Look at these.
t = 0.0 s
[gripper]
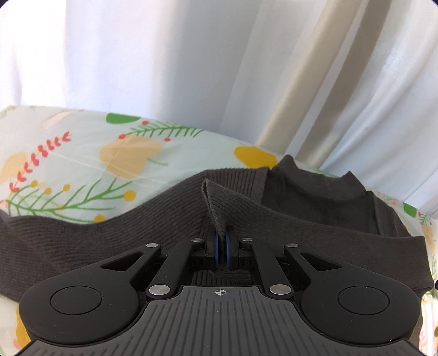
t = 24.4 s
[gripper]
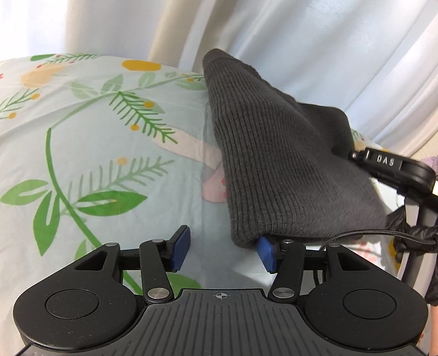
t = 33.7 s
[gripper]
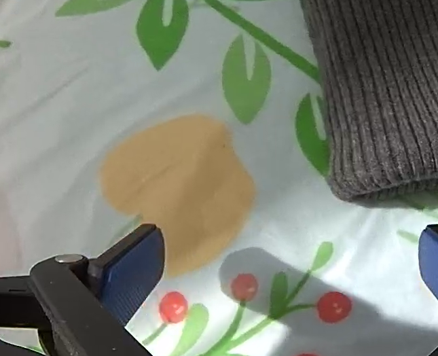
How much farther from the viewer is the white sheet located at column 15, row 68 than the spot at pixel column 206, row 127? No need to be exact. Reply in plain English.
Looks like 4 cm.

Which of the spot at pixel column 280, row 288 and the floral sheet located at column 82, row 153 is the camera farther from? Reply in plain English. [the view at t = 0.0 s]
That's the floral sheet located at column 82, row 153.

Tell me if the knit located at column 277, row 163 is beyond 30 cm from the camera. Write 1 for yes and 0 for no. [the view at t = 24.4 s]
0

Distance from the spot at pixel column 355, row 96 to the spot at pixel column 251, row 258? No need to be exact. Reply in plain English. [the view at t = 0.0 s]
About 31 cm, straight-line.

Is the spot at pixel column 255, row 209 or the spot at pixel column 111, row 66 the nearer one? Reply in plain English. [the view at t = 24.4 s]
The spot at pixel column 255, row 209 is in front.

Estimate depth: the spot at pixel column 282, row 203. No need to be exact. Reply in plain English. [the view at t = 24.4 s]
Maybe 14 cm.

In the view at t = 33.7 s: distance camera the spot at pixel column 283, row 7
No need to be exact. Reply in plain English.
Looks like 22 cm.

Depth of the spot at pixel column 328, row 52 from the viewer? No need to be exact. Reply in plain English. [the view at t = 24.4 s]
The spot at pixel column 328, row 52 sits about 35 cm away.

